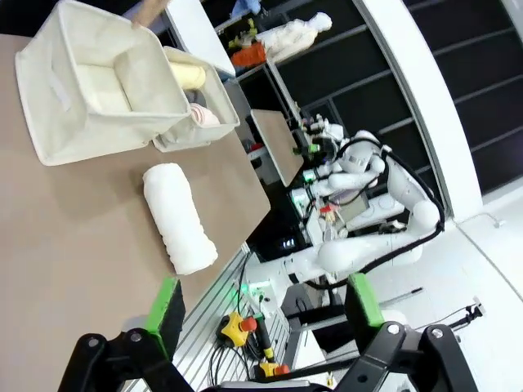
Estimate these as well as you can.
object width the white towel at (178, 217) (cm) = 8
the white towel at (178, 217) length estimate (cm) = 20
